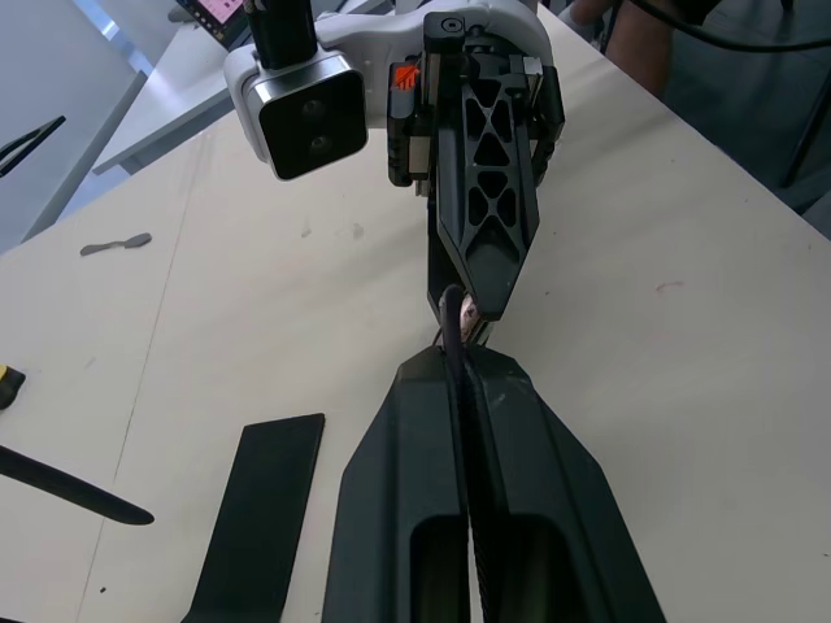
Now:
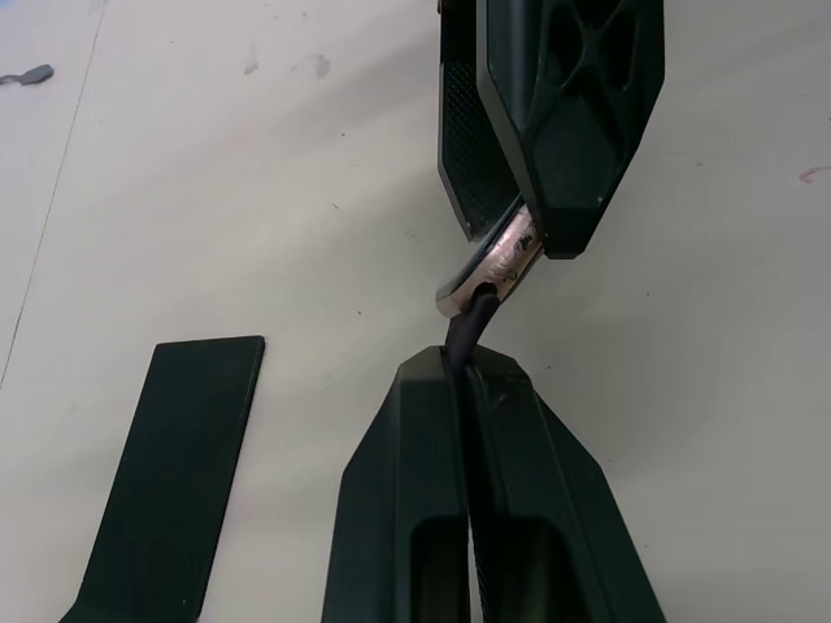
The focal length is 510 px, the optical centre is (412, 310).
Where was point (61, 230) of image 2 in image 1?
[162, 352]
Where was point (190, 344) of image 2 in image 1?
[269, 424]
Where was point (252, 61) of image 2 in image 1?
[308, 227]
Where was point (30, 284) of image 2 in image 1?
[138, 393]
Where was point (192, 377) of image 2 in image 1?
[273, 446]
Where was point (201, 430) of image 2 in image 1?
[281, 481]
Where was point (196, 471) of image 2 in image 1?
[278, 509]
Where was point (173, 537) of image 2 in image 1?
[262, 556]
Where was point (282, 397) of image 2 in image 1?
[339, 453]
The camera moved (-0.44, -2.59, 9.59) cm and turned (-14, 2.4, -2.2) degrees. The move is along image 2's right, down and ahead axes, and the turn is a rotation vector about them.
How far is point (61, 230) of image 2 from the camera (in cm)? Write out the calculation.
Same point in image 1: (162, 352)
Lens distortion: small
With the camera's turn undone = (162, 352) rotated by (14, -2.4, 2.2) degrees = (133, 216)
Disparity in x = 133 − 61 = 72 px
Pixels from centre = 133 − 412 = -279 px
Depth = (focal length × move right − pixels from centre × move ahead) ÷ disparity = (510 × (-0.44) − (-279) × 9.59) ÷ 72 = (-224.4 − (-2675.61)) ÷ 72 = 2451.21 ÷ 72 = 34.0 cm
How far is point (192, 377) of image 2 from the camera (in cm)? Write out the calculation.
Same point in image 1: (273, 446)
Lens distortion: small
With the camera's turn undone = (273, 446) rotated by (14, -2.4, 2.2) degrees = (252, 313)
Disparity in y = 313 − 377 = -64 px
Pixels from centre = 313 − 310 = 3 px
Depth = (focal length × move down − pixels from centre × move ahead) ÷ disparity = (510 × (-2.59) − 3 × 9.59) ÷ (-64) = (-1320.9 − 28.77) ÷ (-64) = -1349.67 ÷ (-64) = 21.1 cm
